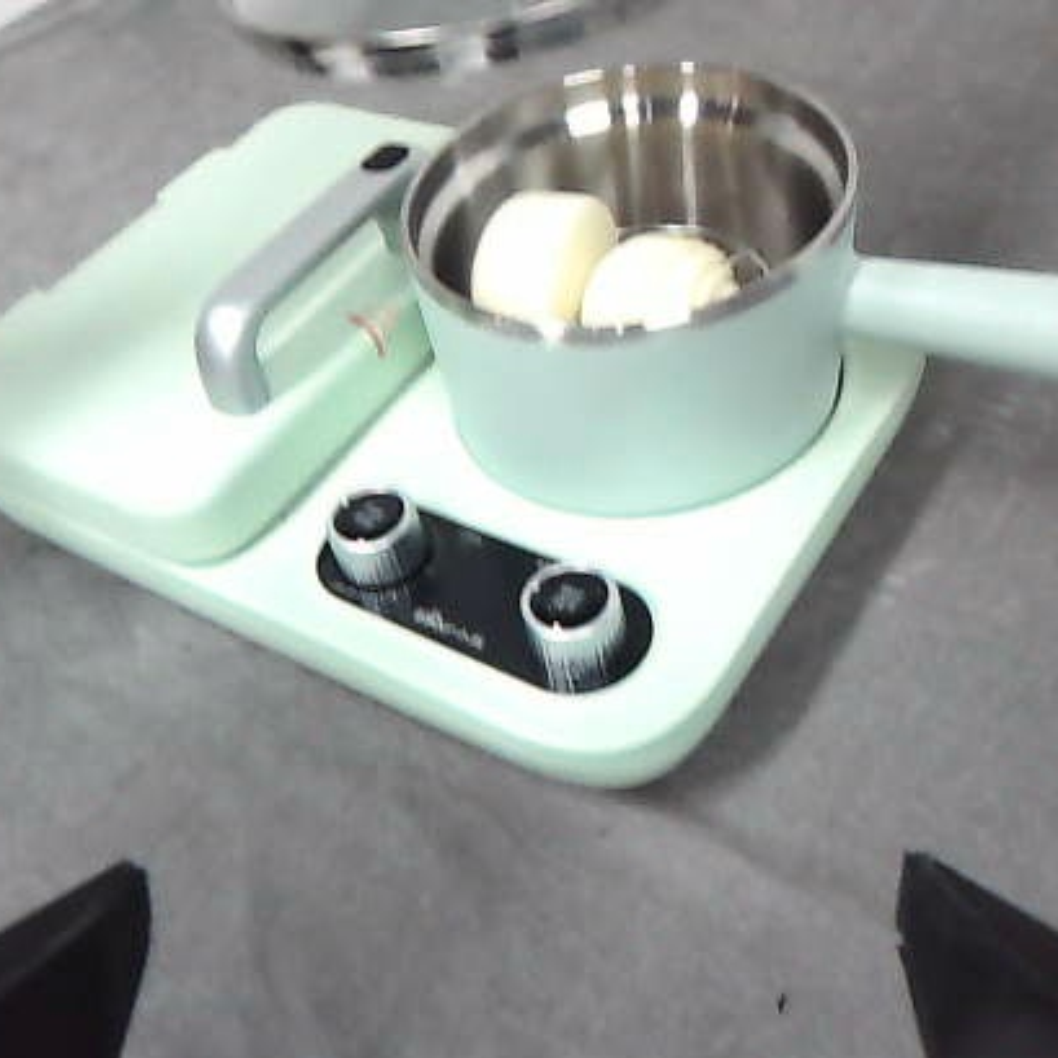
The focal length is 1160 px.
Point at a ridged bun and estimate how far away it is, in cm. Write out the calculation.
Location: (658, 283)
Opposite edges: (591, 280), (733, 280)
Span in pixels = 733 - 591 = 142 px
Physical span: about 5.0 cm
Depth = focal length * physical span / span in pixels = 1160 * 5.0 / 142 = 40.8 cm
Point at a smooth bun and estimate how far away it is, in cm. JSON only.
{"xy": [541, 254], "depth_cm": 41.9}
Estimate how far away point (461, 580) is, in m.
0.415
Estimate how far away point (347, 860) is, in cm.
41.6
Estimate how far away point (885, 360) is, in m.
0.451
